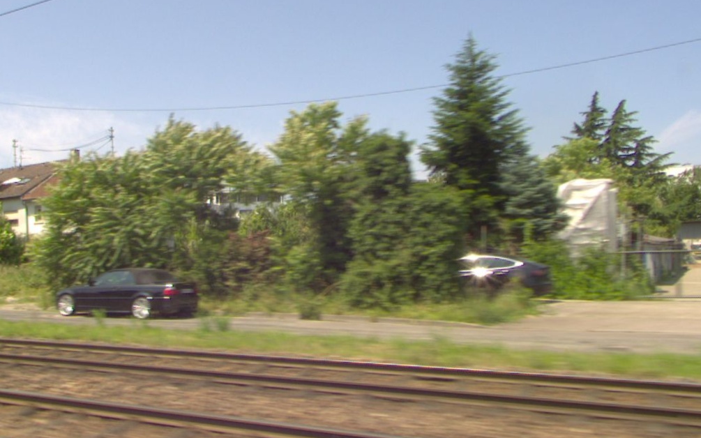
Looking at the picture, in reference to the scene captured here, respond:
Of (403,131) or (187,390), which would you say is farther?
(403,131)

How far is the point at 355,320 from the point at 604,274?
9169mm

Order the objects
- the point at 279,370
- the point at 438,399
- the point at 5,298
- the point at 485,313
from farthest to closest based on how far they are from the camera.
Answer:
the point at 5,298 > the point at 485,313 > the point at 279,370 > the point at 438,399

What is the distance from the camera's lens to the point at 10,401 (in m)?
7.20

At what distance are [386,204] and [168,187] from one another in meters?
7.28

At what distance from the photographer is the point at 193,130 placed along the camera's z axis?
22.2m

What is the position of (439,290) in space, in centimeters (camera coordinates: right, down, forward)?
(221, 175, 1787)

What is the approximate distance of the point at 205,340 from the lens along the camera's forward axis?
1159 cm

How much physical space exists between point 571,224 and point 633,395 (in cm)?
2112

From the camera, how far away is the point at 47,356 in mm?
9667

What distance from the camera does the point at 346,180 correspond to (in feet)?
63.7

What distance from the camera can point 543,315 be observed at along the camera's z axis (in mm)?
18068

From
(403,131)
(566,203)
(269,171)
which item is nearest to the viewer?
(403,131)

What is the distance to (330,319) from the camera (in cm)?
1740

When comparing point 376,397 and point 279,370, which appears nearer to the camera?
point 376,397

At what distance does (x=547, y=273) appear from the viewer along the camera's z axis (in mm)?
20715

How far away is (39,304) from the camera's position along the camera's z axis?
22529mm

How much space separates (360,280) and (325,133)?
16.4 feet

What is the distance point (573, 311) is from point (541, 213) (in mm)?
8218

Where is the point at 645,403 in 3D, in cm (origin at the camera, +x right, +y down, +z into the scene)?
(313, 192, 782)

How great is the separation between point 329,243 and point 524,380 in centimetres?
1130

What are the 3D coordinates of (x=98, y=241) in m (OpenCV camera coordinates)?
(-8.01, 0.66, 20.92)

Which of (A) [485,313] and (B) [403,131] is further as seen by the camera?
(B) [403,131]
